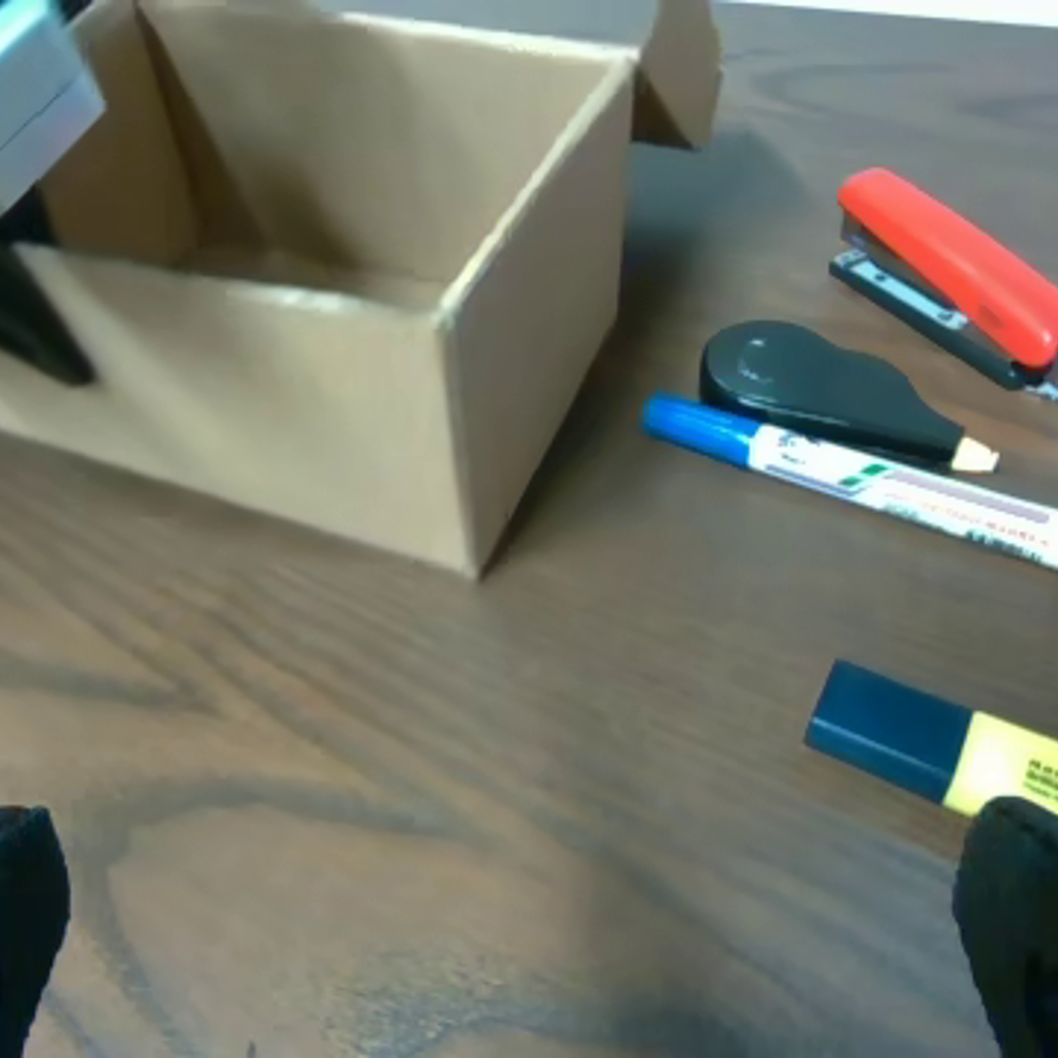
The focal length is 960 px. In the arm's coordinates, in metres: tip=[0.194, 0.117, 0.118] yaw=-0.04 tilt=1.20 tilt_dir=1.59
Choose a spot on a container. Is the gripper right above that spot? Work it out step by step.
Container: at (304, 383)
Going straight down, the gripper lands: below the picture
Offset right in the picture ≈ -0.058 m
Offset up in the picture ≈ 0.155 m
Picture right, in the arm's axes = (cos(yaw), sin(yaw)) = (cos(-0.04), sin(-0.04)) = (0.999, -0.040)
Picture up, in the arm's axes = (-sin(yaw), cos(yaw)) = (0.040, 0.999)
Move = offset right * picture right + offset up * picture up = -0.058 * (0.999, -0.040) + 0.155 * (0.040, 0.999) = (-0.052, 0.157) m
Goal = tip + move = (0.194, 0.117) + (-0.052, 0.157) = (0.142, 0.274) m
Distance to move = sqrt((-0.052)^2 + 0.157^2) = 0.165 m
Lined up (within 0.02 m)? 0.165 >= 0.02, so no
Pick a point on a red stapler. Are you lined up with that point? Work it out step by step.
Red stapler: at (965, 271)
Going straight down, the gripper lands: below the picture
Offset right in the picture ≈ 0.141 m
Offset up in the picture ≈ 0.240 m
Picture right, in the arm's axes = (cos(yaw), sin(yaw)) = (cos(-0.04), sin(-0.04)) = (0.999, -0.040)
Picture up, in the arm's axes = (-sin(yaw), cos(yaw)) = (0.040, 0.999)
Move = offset right * picture right + offset up * picture up = 0.141 * (0.999, -0.040) + 0.240 * (0.040, 0.999) = (0.150, 0.234) m
Goal = tip + move = (0.194, 0.117) + (0.150, 0.234) = (0.344, 0.351) m
Distance to move = sqrt(0.150^2 + 0.234^2) = 0.278 m
Lined up (within 0.02 m)? 0.278 >= 0.02, so no
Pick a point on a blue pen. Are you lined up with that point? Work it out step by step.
Blue pen: at (880, 483)
Going straight down, the gripper lands: below the picture
Offset right in the picture ≈ 0.096 m
Offset up in the picture ≈ 0.166 m
Picture right, in the arm's axes = (cos(yaw), sin(yaw)) = (cos(-0.04), sin(-0.04)) = (0.999, -0.040)
Picture up, in the arm's axes = (-sin(yaw), cos(yaw)) = (0.040, 0.999)
Move = offset right * picture right + offset up * picture up = 0.096 * (0.999, -0.040) + 0.166 * (0.040, 0.999) = (0.103, 0.162) m
Goal = tip + move = (0.194, 0.117) + (0.103, 0.162) = (0.297, 0.279) m
Distance to move = sqrt(0.103^2 + 0.162^2) = 0.192 m
Lined up (within 0.02 m)? 0.192 >= 0.02, so no
